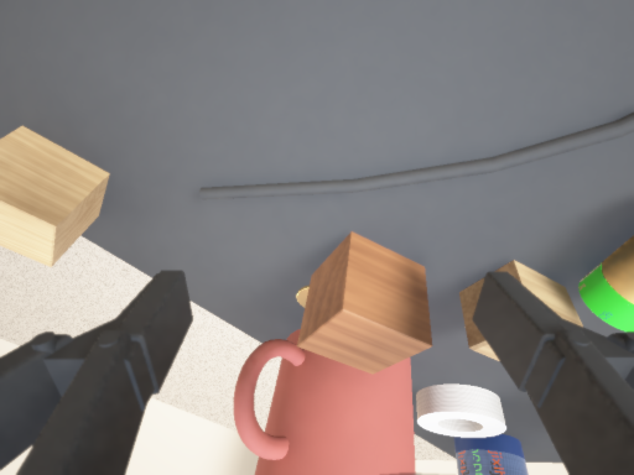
(1) distance from camera to the block at pixel (367, 307)?
Solution: around 11.8 cm
(2) From the camera, how far is the cube at pixel (45, 196)?
Solution: around 11.7 cm
(3) Tell which is farther away: the spot at pixel (313, 340) or the mug at pixel (326, 415).
Solution: the mug at pixel (326, 415)
(4) depth of the spot at pixel (240, 0)
Solution: around 8.5 cm
(5) Tell me which of the spot at pixel (357, 46) and the spot at pixel (24, 113) sits nearer to the lens.
Solution: the spot at pixel (357, 46)
(6) Using depth, how far is the mug at pixel (326, 415) from the block at pixel (367, 307)?
Solution: around 8.1 cm
(7) Checking: how far is the spot at pixel (389, 231) from my camera right now?
Solution: around 13.6 cm
(8) From where this photo was taken, how far away is the spot at pixel (602, 146)?
Solution: around 9.7 cm
